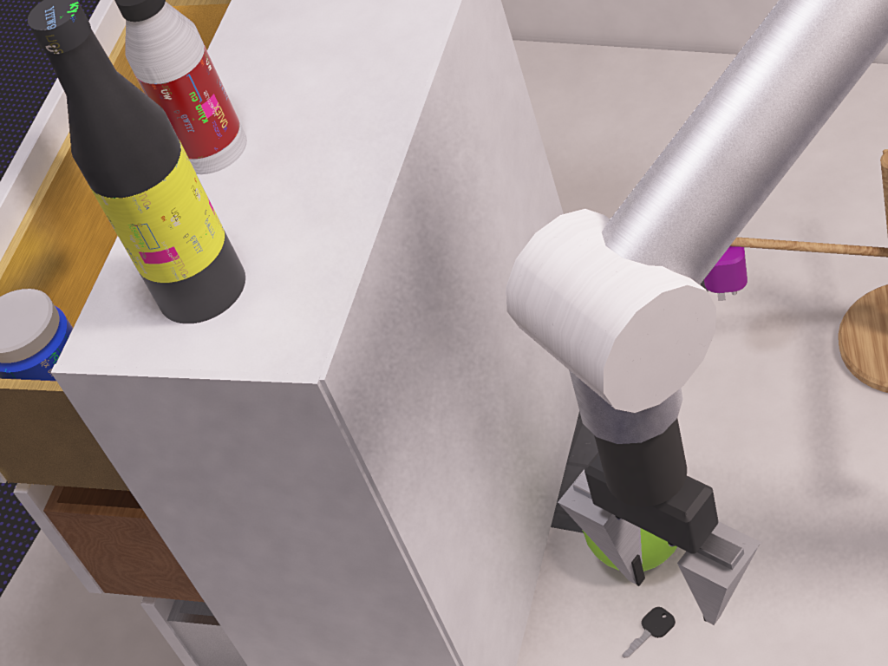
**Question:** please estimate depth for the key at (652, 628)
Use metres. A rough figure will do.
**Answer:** roughly 1.4 meters

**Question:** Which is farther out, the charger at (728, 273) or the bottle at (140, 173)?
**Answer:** the charger

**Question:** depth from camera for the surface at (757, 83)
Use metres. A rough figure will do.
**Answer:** roughly 0.8 meters

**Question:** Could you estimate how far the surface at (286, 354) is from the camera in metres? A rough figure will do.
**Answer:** roughly 1.1 meters

